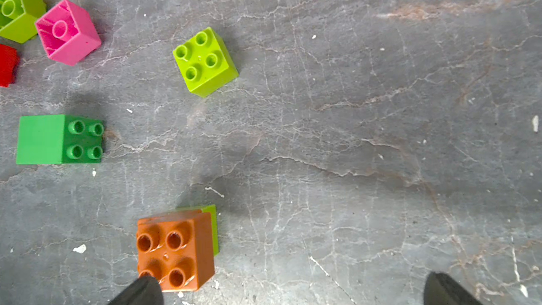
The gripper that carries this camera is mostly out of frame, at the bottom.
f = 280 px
[request] What's the horizontal offset of the orange brick seen at column 175, row 247 from the tool tip in this view? Use cm.
[reply] left: 5.8 centimeters
[request] What depth does the camera see the orange brick seen at column 175, row 247 at? Use cm.
[reply] about 13.7 centimeters
